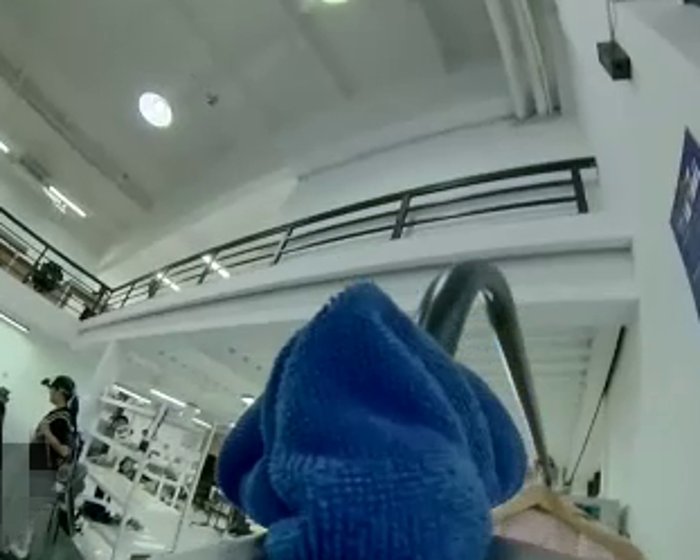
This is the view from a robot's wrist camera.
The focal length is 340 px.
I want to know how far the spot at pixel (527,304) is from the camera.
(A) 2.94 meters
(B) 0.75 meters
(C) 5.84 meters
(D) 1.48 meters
(D) 1.48 meters
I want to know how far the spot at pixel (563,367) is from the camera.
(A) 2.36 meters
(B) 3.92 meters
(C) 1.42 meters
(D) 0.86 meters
(A) 2.36 meters
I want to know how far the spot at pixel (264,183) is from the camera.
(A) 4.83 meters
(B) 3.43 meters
(A) 4.83 meters
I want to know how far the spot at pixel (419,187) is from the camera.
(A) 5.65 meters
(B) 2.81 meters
(B) 2.81 meters
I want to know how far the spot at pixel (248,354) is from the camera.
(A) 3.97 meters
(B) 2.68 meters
(A) 3.97 meters
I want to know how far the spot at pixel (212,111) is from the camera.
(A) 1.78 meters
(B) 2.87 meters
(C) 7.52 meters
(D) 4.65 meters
(D) 4.65 meters
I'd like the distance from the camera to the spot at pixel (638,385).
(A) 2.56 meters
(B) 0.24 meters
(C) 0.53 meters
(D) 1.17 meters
(D) 1.17 meters
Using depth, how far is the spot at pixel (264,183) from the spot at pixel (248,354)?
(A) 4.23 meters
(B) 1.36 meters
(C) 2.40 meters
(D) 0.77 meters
(C) 2.40 meters
